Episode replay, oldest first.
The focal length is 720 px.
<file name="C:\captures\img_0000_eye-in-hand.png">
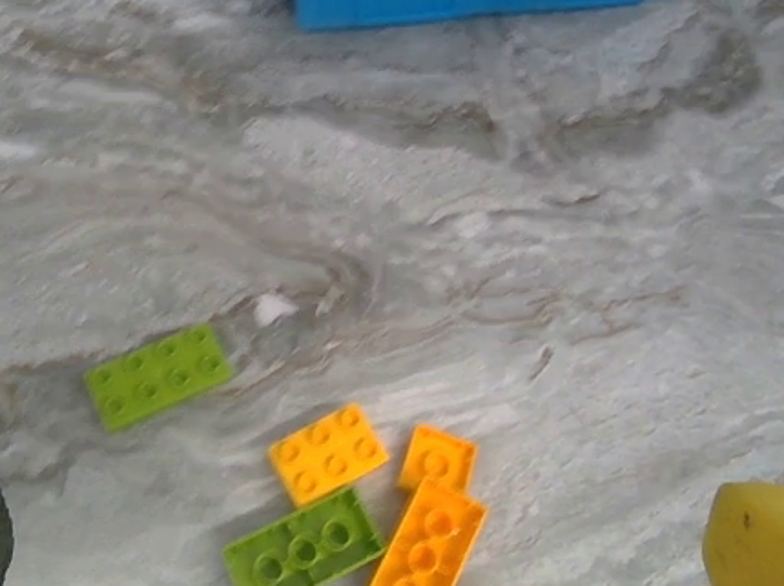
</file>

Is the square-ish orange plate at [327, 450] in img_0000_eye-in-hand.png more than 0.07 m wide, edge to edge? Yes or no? no
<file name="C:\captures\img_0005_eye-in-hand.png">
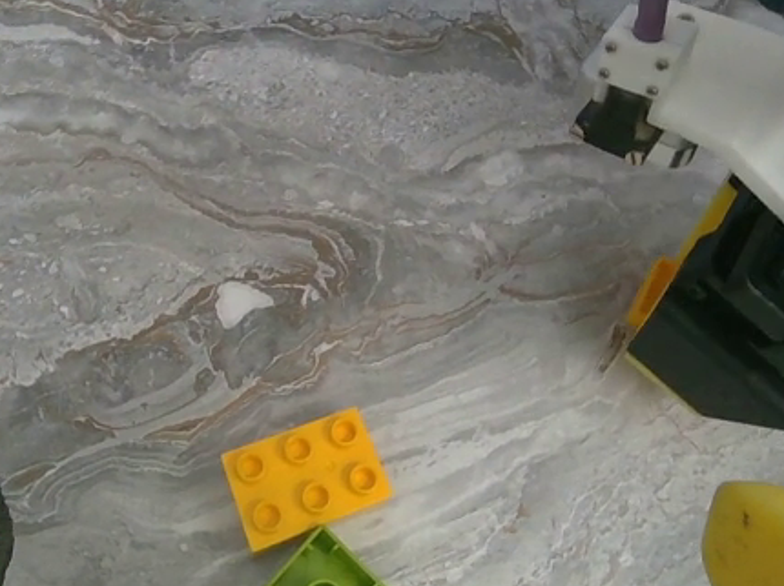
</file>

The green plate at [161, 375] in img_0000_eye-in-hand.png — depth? About 0.343 m from the camera.
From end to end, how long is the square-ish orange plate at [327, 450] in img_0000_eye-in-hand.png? About 0.049 m.
